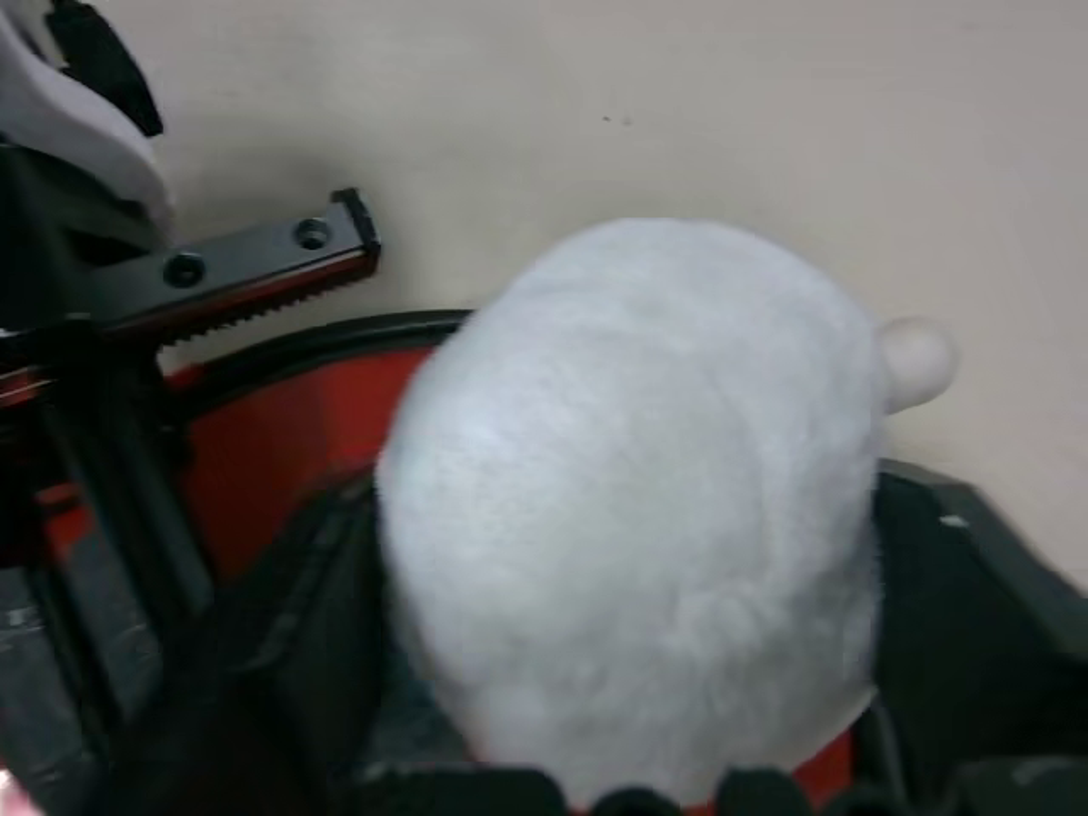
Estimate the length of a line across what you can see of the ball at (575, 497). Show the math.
Actual size ≈ 6.3 cm
Endpoints: (382, 449), (877, 572)
Size in the image = √((877 - 382)² + (572 - 449)²) = 510 px
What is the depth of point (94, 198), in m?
0.103
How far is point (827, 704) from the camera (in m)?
0.081
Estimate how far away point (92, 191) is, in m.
0.104
